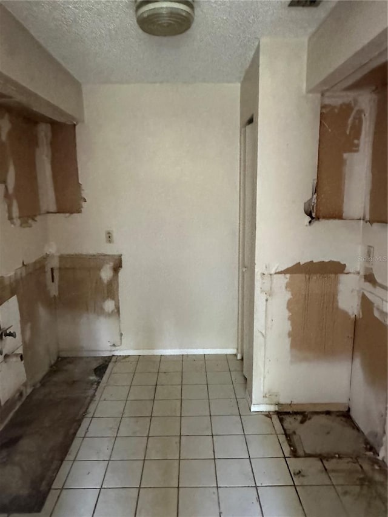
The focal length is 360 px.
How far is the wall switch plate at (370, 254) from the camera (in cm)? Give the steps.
Opposite edges: (370, 245), (369, 262)
True span ≈ 10.3 cm
Apparent span = √((370 - 369)² + (262 - 245)²) = 17 px
Depth = focal length × true span / apparent span = 360 × 10.3 / 17 = 218.1 cm
